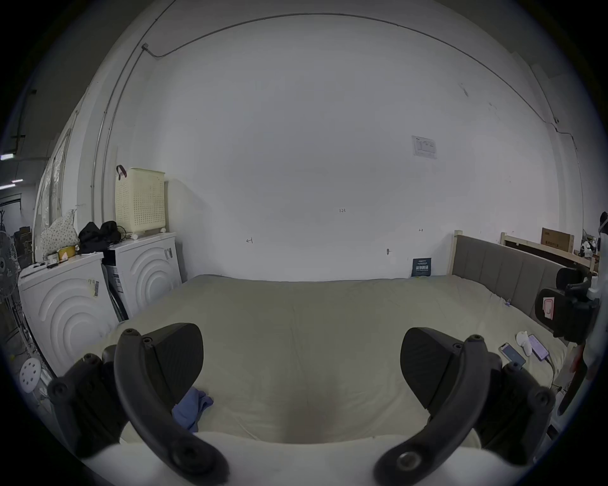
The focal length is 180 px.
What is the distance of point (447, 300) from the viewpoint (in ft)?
2.412

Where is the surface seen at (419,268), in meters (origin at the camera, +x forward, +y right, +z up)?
(1.190, 0.879, -0.188)

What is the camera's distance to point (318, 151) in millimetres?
1091

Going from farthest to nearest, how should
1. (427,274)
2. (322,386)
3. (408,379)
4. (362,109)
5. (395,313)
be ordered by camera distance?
(427,274) > (362,109) > (395,313) > (322,386) > (408,379)

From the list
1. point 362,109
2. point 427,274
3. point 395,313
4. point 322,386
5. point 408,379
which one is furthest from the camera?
point 427,274

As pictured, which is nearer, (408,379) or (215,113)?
(408,379)

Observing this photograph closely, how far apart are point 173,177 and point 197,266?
2.535ft

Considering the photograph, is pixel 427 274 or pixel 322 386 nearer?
pixel 322 386

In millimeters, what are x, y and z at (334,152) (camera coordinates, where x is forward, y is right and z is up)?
(1088, 201, 607)

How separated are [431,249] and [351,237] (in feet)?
2.205

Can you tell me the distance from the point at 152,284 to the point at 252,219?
82.4cm

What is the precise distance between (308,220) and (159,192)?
119.4 centimetres

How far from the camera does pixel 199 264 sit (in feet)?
4.204

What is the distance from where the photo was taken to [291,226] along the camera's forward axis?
119.3 centimetres

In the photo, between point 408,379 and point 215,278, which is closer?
point 408,379

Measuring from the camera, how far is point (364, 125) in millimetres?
1037

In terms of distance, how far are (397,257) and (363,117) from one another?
1.041 m

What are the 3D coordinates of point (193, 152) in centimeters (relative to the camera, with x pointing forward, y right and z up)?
(111.9, -87.4, 72.3)

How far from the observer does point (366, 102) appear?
99.4 centimetres

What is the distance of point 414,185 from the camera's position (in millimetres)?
1097

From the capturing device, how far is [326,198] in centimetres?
114.8

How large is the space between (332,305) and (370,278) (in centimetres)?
51.1

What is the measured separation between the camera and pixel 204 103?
1029 millimetres
